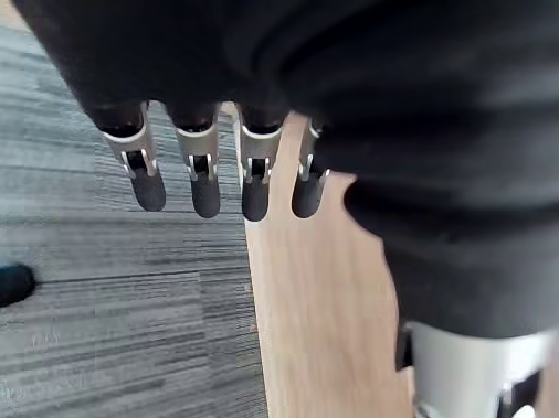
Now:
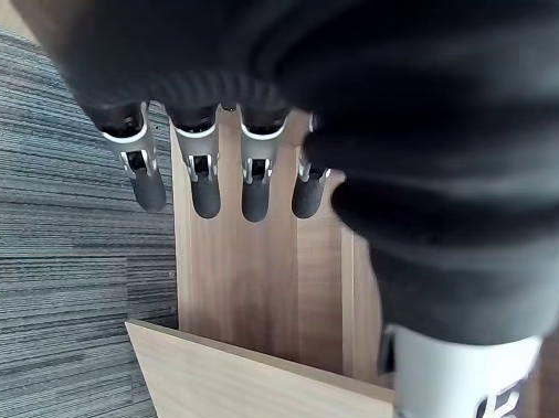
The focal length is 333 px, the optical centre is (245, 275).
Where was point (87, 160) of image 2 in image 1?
hidden
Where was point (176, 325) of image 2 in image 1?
[256, 345]
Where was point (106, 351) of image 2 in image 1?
[186, 375]
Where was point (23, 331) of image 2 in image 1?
[102, 356]
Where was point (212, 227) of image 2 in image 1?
[287, 232]
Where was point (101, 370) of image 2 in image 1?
[182, 397]
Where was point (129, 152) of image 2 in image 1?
on the gripper
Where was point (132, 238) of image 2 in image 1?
[204, 252]
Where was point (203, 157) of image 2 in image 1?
on the gripper
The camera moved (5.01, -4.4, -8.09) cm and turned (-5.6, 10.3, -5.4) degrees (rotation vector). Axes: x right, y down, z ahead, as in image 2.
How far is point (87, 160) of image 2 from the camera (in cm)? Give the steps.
In image 1: hidden, so can't triangulate
Depth ≈ 64.4 cm
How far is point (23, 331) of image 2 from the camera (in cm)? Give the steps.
In image 1: (102, 356)
Lens distortion: small
With the camera's turn undone = (102, 356) rotated by (5.6, -10.3, 5.4) degrees = (21, 311)
Shift in y = 311 - 331 = -20 px
Pixels from centre = 311 - 275 = 36 px
Depth = (focal length * move down - pixels from centre * move ahead) / shift = (333 * (-4.4) - 36 * (-8.09)) / (-20) = (-1465.2 - (-291.24)) / (-20) = -1173.96 / (-20) = 58.7 cm
